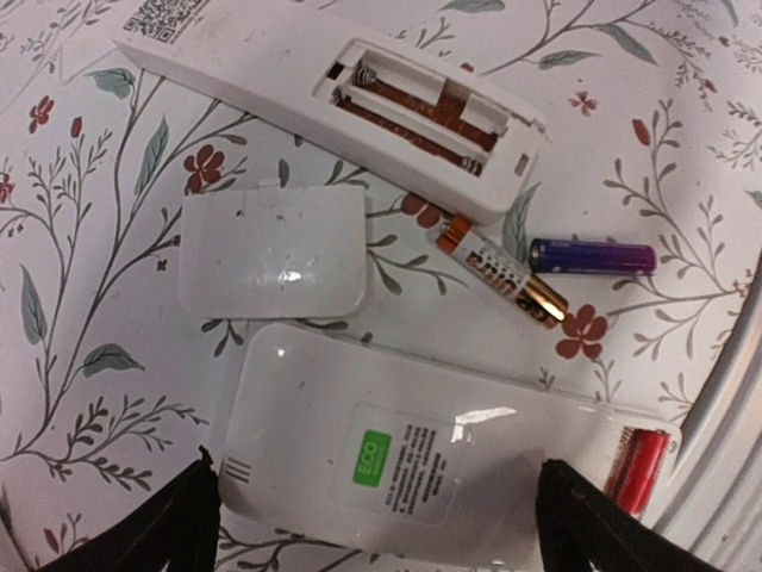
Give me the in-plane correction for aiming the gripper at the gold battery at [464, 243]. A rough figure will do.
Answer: Right 23 millimeters, up 50 millimeters
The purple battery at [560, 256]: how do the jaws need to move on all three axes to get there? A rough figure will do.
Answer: Right 52 millimeters, up 47 millimeters, forward 39 millimeters
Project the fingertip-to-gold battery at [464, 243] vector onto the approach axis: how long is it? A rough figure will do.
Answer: 40 millimeters
